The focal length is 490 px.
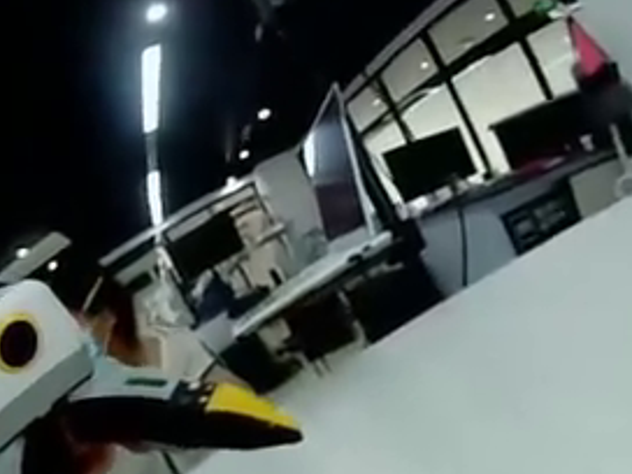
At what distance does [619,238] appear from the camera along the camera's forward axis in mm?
542

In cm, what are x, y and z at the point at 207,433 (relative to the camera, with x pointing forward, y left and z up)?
(21.1, 5.3, -8.6)

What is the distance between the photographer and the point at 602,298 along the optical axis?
388mm

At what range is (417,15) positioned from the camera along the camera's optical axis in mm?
3625

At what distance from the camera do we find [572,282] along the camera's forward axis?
46.5 centimetres

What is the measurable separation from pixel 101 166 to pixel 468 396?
388.0 centimetres

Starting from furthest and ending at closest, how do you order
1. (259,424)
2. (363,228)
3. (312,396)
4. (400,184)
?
1. (400,184)
2. (363,228)
3. (312,396)
4. (259,424)

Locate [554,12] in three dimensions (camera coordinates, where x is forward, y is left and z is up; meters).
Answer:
(2.741, -1.369, 1.582)

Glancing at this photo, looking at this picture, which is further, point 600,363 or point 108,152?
point 108,152

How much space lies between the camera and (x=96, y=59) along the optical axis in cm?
260.1

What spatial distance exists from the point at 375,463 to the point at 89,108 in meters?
3.280

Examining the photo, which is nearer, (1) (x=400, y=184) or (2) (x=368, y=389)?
(2) (x=368, y=389)

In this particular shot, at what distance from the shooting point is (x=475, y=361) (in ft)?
1.293

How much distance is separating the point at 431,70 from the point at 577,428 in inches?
157.07

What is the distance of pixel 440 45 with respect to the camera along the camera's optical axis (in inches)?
145.50

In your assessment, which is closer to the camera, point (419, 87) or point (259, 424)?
point (259, 424)

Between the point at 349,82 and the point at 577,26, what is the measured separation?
2.463 metres

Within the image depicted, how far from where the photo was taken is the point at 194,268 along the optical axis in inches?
124.89

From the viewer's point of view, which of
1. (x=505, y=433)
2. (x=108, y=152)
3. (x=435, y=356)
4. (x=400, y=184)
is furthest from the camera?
(x=108, y=152)

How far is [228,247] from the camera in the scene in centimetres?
324.7

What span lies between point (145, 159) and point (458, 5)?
265.2cm

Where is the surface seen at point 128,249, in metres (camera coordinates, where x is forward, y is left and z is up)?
(4.496, 1.784, -0.012)

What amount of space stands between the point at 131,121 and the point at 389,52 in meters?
2.094
